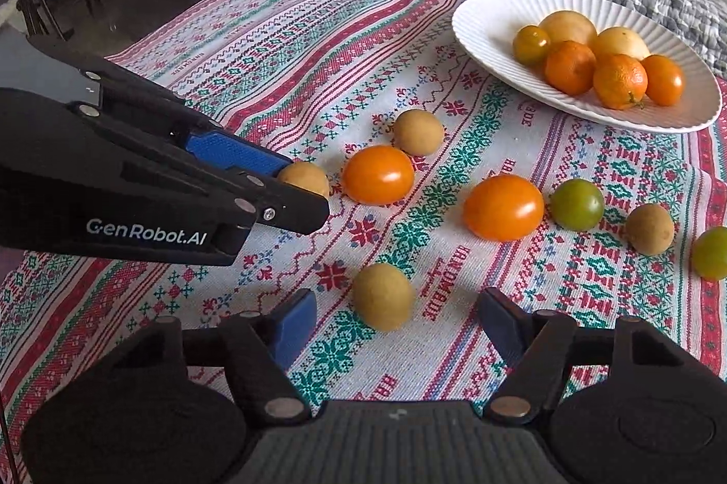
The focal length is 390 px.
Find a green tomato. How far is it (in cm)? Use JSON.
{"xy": [575, 203], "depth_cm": 17.2}
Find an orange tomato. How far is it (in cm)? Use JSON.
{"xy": [503, 208], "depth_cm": 16.8}
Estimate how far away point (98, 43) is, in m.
1.411
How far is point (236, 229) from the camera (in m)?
0.099
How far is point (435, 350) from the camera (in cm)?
15.0
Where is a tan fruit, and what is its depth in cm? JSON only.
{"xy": [564, 24], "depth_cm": 24.1}
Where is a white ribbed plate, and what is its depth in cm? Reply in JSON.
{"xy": [489, 20], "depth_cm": 27.8}
